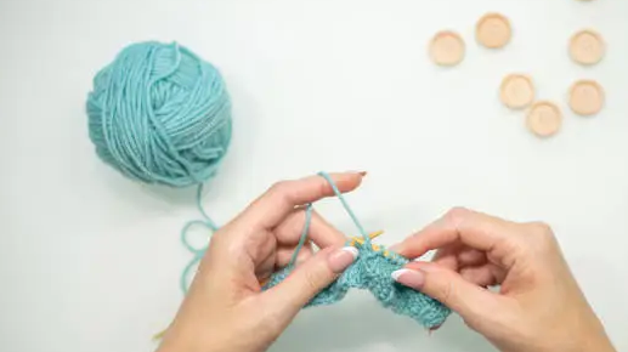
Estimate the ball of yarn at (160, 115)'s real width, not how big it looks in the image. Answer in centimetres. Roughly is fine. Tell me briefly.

9 centimeters wide.

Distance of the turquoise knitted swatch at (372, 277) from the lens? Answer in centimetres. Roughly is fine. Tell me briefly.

55 centimeters.

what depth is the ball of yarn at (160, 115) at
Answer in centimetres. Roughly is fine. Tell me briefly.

I'd estimate 59 centimeters.

